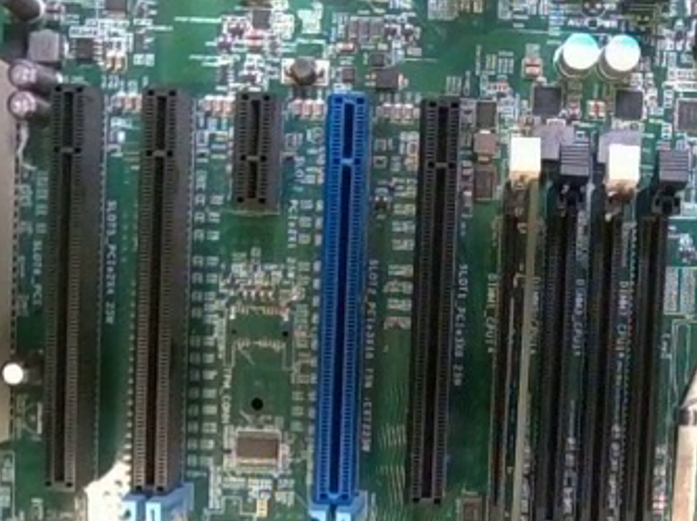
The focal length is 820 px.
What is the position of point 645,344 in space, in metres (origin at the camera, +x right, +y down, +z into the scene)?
(0.067, 0.019, 0.179)

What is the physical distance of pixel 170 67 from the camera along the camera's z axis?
195 millimetres

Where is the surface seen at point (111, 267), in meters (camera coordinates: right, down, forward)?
(-0.053, 0.002, 0.193)

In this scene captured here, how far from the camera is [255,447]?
18.9cm

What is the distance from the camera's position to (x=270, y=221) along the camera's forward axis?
0.626 ft

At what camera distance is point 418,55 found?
189 millimetres

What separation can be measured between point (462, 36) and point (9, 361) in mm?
124

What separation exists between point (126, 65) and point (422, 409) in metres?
0.10

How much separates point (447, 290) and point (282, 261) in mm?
38

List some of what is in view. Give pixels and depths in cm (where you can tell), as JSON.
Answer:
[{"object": "ram", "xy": [518, 442]}, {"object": "motherboard", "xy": [274, 422], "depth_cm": 18.9}, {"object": "blue socket", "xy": [337, 305], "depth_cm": 18.3}]

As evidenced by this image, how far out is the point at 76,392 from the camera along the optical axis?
0.605 feet

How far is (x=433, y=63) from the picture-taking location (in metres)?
0.19

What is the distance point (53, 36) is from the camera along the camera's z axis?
0.20m

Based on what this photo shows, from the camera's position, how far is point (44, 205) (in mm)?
196

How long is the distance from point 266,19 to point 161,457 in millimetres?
100
